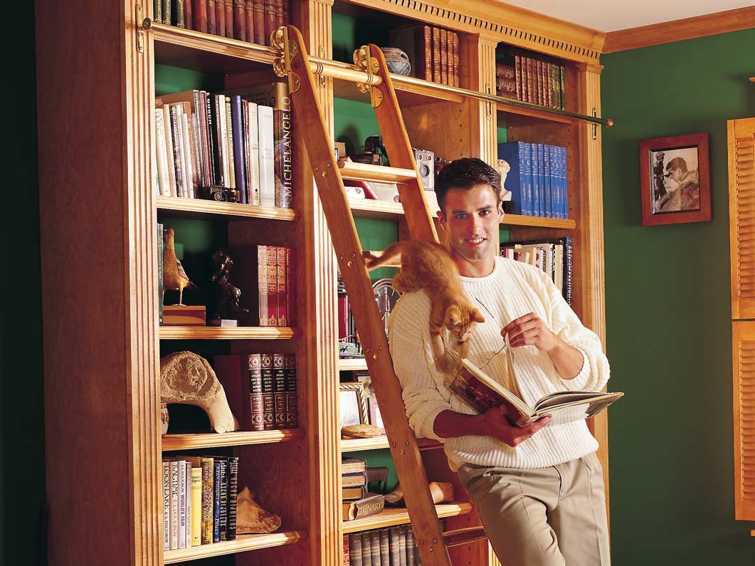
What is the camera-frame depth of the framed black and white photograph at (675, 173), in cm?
464.1
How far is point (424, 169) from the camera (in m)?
4.141
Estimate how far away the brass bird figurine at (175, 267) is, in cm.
338.1
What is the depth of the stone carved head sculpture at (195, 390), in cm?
340.6
